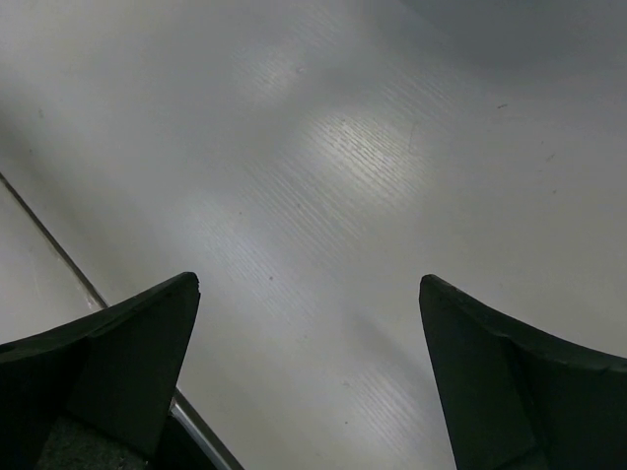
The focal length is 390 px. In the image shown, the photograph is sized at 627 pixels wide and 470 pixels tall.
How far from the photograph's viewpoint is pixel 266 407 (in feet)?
1.027

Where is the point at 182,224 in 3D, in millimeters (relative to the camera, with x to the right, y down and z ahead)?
(-115, -10, 342)

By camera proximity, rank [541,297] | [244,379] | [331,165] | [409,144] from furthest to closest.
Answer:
1. [244,379]
2. [331,165]
3. [409,144]
4. [541,297]

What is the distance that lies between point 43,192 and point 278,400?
1.044 feet

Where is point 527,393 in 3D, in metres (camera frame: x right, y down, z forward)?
(0.039, 0.029, 0.069)

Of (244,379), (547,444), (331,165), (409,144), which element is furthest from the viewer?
(244,379)

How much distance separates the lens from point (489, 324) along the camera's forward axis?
9.2cm

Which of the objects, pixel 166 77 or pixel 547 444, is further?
pixel 166 77

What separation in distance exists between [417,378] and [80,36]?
17.43 inches

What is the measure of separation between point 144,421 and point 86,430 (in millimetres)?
28

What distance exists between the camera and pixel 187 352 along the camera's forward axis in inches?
13.34

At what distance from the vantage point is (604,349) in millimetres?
234

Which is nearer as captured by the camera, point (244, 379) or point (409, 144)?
point (409, 144)

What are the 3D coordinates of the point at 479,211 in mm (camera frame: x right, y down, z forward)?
(113, -16, 259)

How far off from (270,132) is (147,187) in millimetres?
131

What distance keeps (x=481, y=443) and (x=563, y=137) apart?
0.224 m

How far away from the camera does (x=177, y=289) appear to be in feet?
0.428

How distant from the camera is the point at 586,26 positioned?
23.8cm

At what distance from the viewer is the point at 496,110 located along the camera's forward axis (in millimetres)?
256

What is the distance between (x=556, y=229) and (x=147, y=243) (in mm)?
327

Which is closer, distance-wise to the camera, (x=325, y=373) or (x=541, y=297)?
(x=541, y=297)

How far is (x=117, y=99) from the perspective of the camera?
1.208 feet

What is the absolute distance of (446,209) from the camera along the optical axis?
26.7cm
